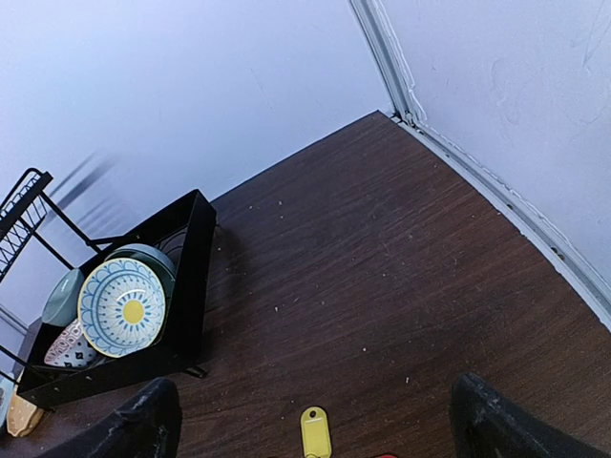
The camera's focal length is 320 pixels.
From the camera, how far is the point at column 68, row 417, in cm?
The point at column 68, row 417 lies at roughly 34.2 centimeters from the camera.
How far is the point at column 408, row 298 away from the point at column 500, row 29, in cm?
Measured in 3D, the distance from the point at column 408, row 298 to the point at column 500, row 29 is 25.3 centimeters.
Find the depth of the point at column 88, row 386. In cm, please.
The point at column 88, row 386 has a depth from the camera of 30.8 centimeters.
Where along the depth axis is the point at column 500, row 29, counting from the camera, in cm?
The camera is separated from the point at column 500, row 29 by 21.0 centimeters.
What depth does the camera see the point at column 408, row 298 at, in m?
The distance between the lens and the point at column 408, row 298 is 0.270 meters.
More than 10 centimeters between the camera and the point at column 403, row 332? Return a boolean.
True
